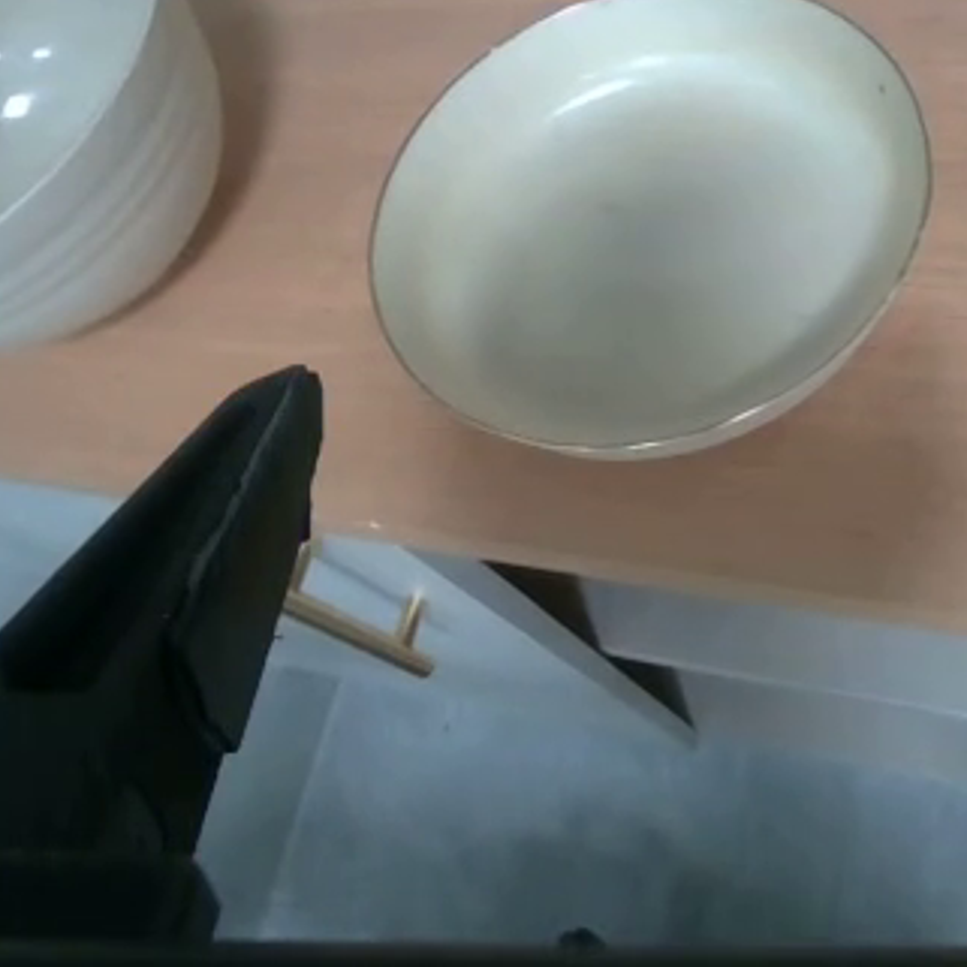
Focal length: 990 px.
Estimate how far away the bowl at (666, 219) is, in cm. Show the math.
Real span ≈ 13.3 cm
Edge pixels: (375, 219), (923, 219)
Apparent span = 923 − 375 = 548 px
Distance from the camera = focal length × real span / apparent span = 990 × 13.3 / 548 = 24.0 cm
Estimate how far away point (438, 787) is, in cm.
100.7
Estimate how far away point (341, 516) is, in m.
0.24
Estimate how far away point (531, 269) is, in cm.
25.6
